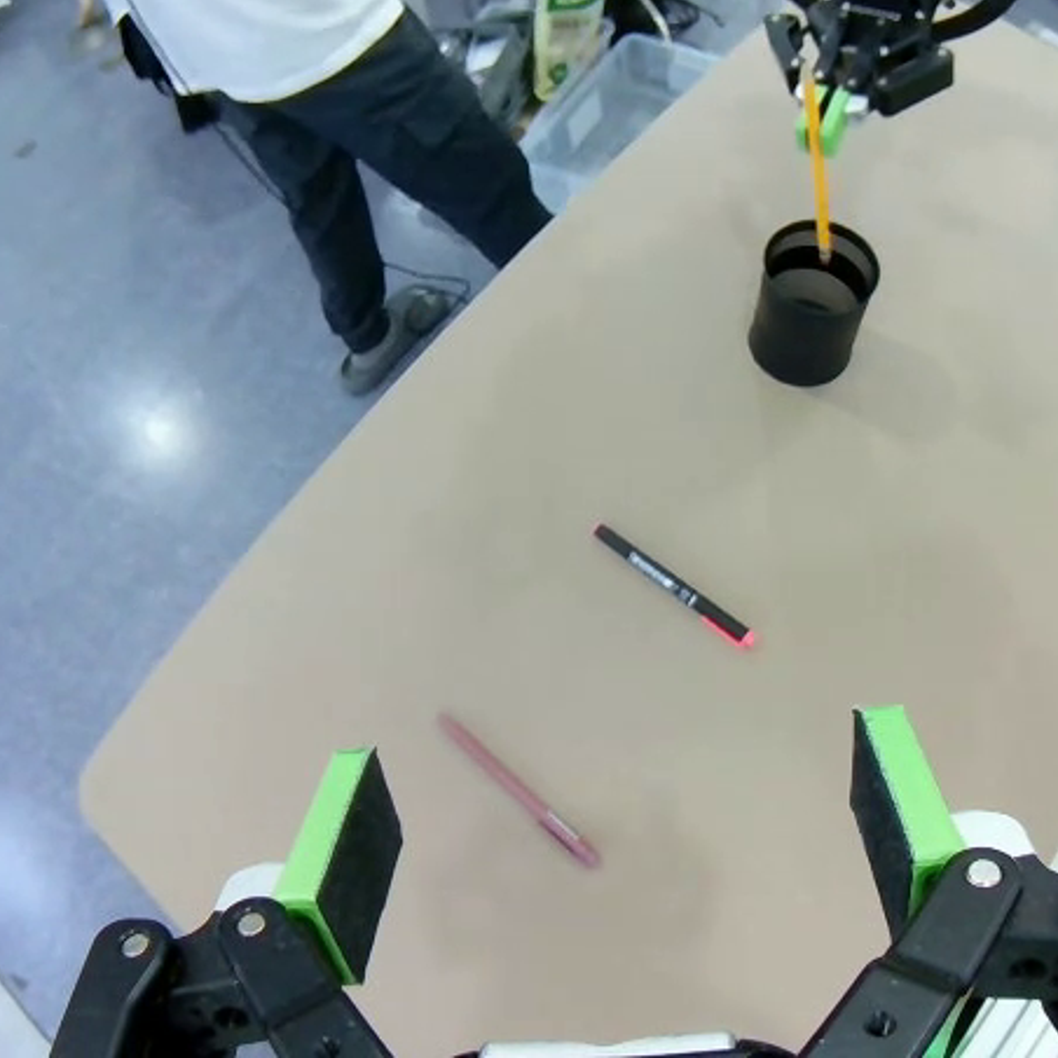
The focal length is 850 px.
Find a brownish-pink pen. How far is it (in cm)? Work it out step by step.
Location: (523, 789)
Endpoints: (439, 716), (596, 864)
Size in pixels = sqrt((596 - 439)^2 + (864 - 716)^2) = 216 px
Actual size ≈ 14.3 cm
Depth = focal length * actual size / size in pixels = 850 * 14.3 / 216 = 56.3 cm
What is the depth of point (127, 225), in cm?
200.9
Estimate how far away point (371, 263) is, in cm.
146.4
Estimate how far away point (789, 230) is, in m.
0.577
